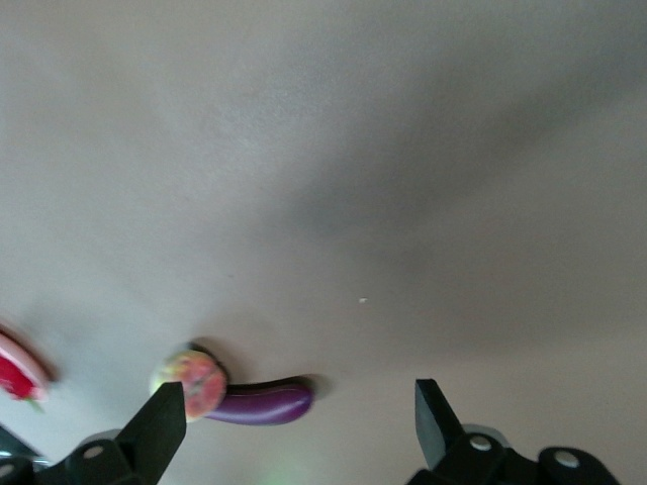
remaining fingertip advance to the eggplant at (260, 400)	0.241 m
the eggplant at (260, 400) left or right of hand	left
